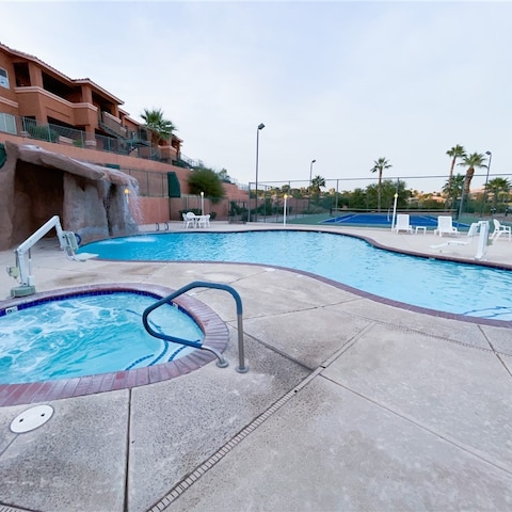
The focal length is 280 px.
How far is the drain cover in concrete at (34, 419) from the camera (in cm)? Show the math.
Edges: (10, 430), (53, 408)
True span ≈ 31.3 cm
Apparent span = √((53 − 10)² + (430 − 408)²) = 48 px
Distance = focal length × true span / apparent span = 280 × 31.3 / 48 = 182.6 cm
